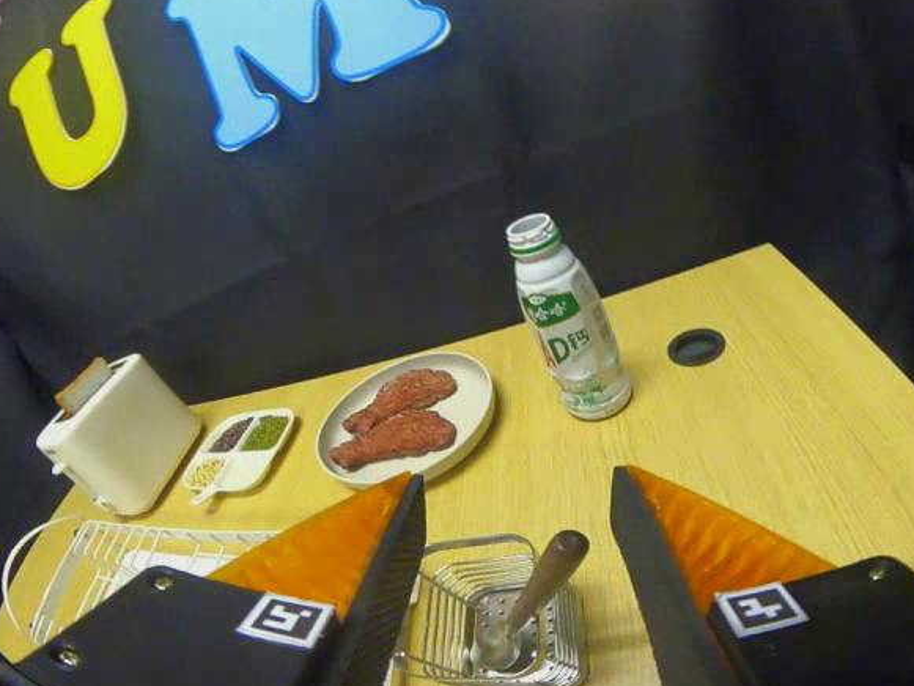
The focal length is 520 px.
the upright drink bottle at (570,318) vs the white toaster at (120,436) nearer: upright drink bottle
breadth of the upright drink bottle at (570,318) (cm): 5.6
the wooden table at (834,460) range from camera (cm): 26.8
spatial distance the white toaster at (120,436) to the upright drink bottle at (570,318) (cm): 58.2
